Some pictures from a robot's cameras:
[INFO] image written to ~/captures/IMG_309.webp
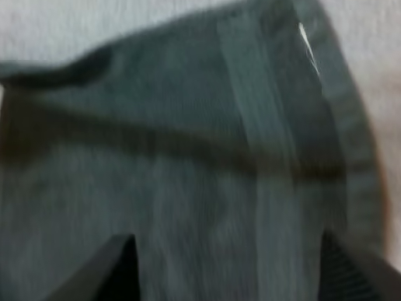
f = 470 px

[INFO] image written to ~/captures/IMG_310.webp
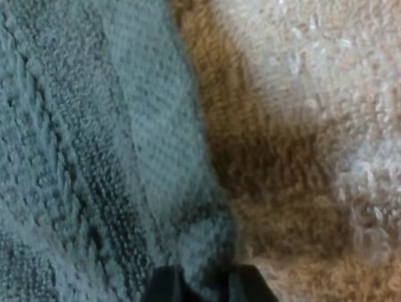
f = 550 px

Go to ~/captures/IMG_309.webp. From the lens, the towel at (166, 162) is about 32.8 cm away.
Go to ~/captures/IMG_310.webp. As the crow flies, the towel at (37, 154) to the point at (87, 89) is 2.3 cm.
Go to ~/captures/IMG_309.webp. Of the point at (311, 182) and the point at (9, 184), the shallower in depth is the point at (311, 182).
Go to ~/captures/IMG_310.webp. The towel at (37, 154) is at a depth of 14.2 cm.
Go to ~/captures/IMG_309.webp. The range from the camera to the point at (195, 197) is 31.6 cm.
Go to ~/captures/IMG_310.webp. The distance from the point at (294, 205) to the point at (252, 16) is 4.7 cm.
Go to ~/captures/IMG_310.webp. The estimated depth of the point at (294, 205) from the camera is 13.8 cm.
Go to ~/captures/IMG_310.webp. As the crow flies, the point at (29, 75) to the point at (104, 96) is 2.4 cm.
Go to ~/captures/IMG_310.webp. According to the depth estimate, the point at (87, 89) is 13.4 cm from the camera.
